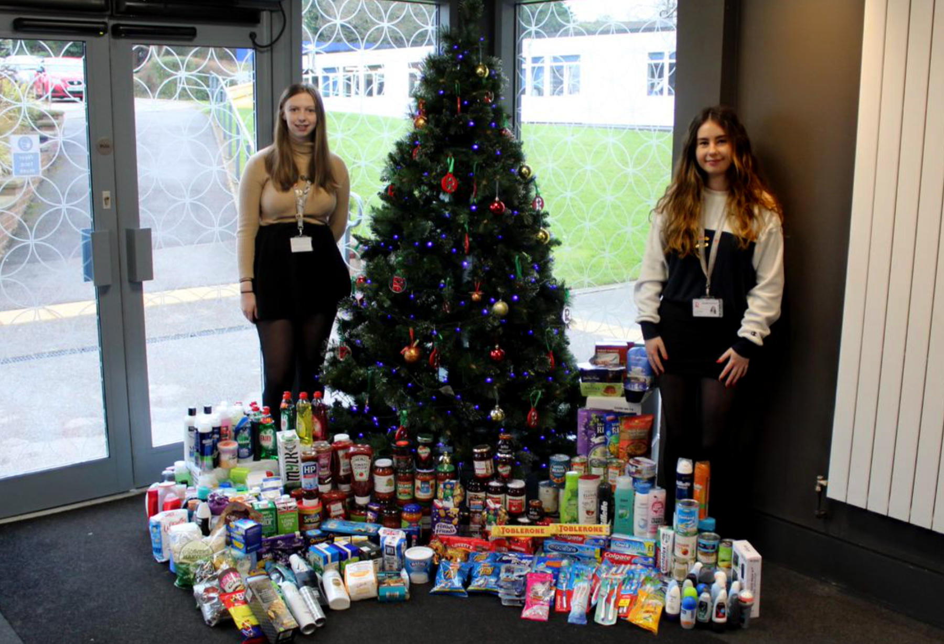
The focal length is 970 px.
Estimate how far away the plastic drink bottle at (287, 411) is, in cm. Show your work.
Edges: (288, 391), (287, 430)
Actual size ≈ 16.2 cm
Size in the image = sqrt((288 - 287)^2 + (430 - 391)^2) = 39 px
Distance = focal length * actual size / size in the image = 970 * 16.2 / 39 = 402.9 cm
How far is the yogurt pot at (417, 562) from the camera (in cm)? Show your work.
Edges: (419, 546), (419, 584)
Actual size ≈ 13.5 cm
Size in the image = 584 - 546 = 38 px
Distance = focal length * actual size / size in the image = 970 * 13.5 / 38 = 344.6 cm
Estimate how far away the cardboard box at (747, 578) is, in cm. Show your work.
Edges: (753, 546), (750, 617)
Actual size ≈ 23.1 cm
Size in the image = sqrt((753 - 750)^2 + (617 - 546)^2) = 71 px
Distance = focal length * actual size / size in the image = 970 * 23.1 / 71 = 315.6 cm
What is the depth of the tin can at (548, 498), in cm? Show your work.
Edges: (548, 479), (548, 513)
Actual size ≈ 13.1 cm
Size in the image = 513 - 479 = 34 px
Distance = focal length * actual size / size in the image = 970 * 13.1 / 34 = 373.7 cm
